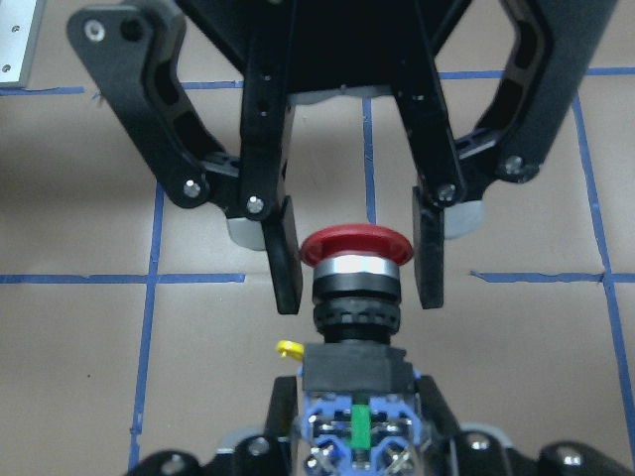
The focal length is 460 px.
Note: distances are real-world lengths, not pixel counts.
How far is the point at (241,288) located from the point at (474,170)? No need to be exact. Use a full sentence.
The estimated distance from the point at (474,170) to the point at (241,288) is 39 centimetres.
Find the distance between the point at (35,113) and the point at (336,191). No need to be exact. Use a full sentence.
The real-world distance between the point at (35,113) and the point at (336,191) is approximately 39 centimetres.
Please report the distance between the lens and the point at (474,170). No need to be exact. Tell me briefly.
The point at (474,170) sits 13 centimetres from the camera.
how far away is the point at (169,327) from the camera in this shot
No need to be exact. Tell me briefly.
The depth at the point at (169,327) is 48 centimetres.
How far does the point at (241,288) lie from the point of view of this shot? No need to be exact. Use a full sentence.
The point at (241,288) appears at a camera distance of 49 centimetres.
Estimate how far from the lens the point at (430,73) is. No need to be exact. Tell me briefly.
The point at (430,73) sits 12 centimetres from the camera.
Report the depth value at the point at (571,314). No need to be exact. Use a full sentence.
Judging by eye, the point at (571,314) is 46 centimetres from the camera.
From the camera's point of view, is the point at (336,191) more than 30 centimetres away? Write 1 for yes and 0 for no.
1
